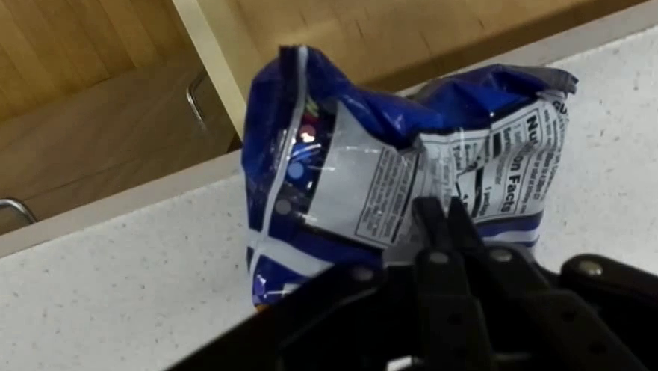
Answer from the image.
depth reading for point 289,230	16.8 cm
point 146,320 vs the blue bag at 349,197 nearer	The blue bag at 349,197
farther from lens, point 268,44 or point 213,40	Point 268,44
